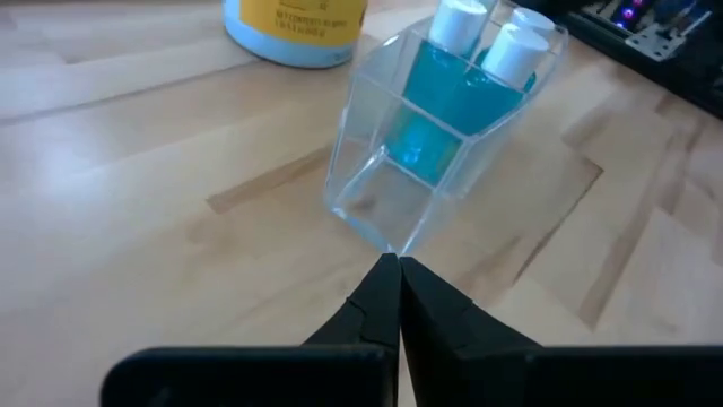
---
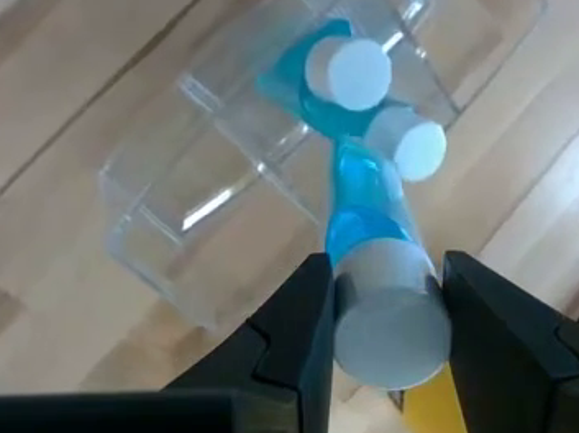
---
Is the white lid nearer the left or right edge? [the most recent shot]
right
